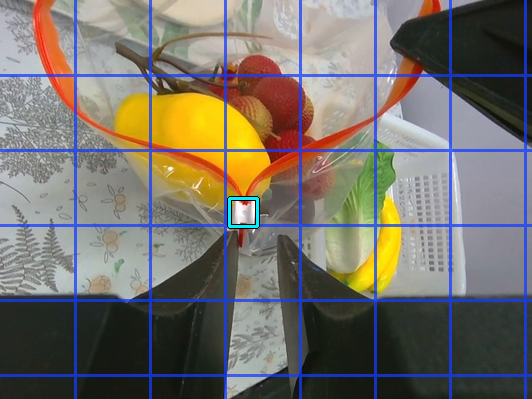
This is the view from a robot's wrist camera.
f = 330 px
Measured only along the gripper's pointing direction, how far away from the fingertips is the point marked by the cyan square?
1.1 cm.

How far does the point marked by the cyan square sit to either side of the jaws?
Left: 0.6 cm.

